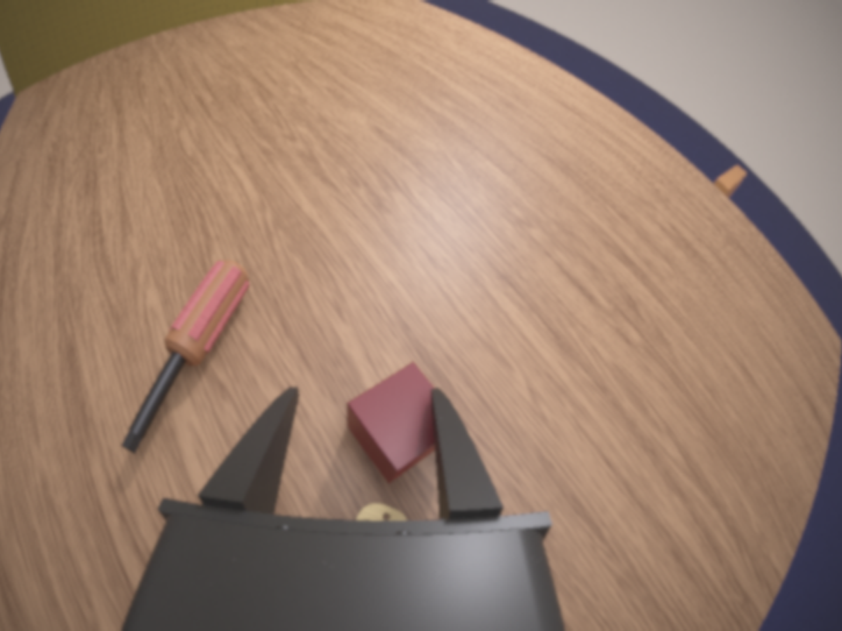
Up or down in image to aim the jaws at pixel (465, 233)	up
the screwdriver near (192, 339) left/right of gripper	left
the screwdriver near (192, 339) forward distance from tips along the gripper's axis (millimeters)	25
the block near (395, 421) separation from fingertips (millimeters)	20
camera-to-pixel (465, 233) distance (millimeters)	291
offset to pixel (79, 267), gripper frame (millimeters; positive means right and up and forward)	-230, +36, +85
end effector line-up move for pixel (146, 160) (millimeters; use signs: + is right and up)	-228, +103
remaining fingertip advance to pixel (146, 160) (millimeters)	201
